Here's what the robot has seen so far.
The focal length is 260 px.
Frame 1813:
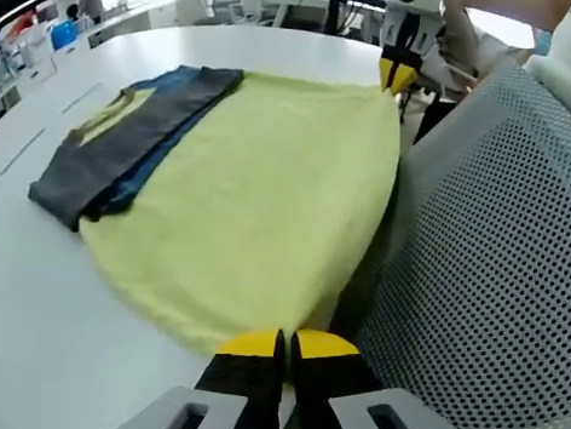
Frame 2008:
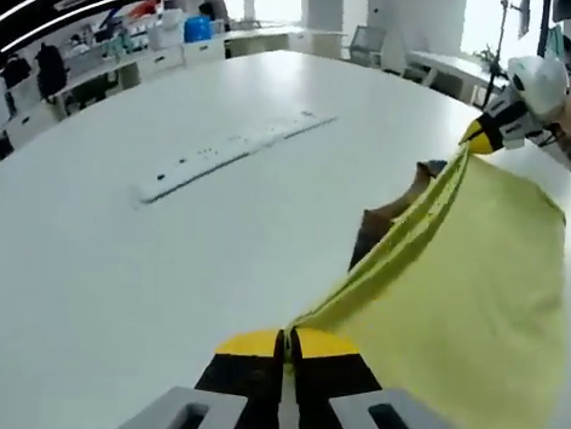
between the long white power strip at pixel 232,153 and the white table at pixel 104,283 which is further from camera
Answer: the long white power strip
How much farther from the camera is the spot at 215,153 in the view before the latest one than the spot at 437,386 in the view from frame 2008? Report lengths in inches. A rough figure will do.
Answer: 6 inches
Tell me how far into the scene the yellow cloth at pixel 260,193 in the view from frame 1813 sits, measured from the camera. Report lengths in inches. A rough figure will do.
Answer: 8 inches
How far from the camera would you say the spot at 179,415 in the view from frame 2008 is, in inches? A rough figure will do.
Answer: 2 inches
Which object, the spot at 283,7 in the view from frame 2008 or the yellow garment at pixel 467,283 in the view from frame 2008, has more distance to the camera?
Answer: the spot at 283,7 in the view from frame 2008
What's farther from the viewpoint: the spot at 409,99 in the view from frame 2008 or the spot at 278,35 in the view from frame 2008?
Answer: the spot at 278,35 in the view from frame 2008
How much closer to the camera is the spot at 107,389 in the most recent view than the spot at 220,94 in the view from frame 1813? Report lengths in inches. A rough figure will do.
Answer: 8 inches
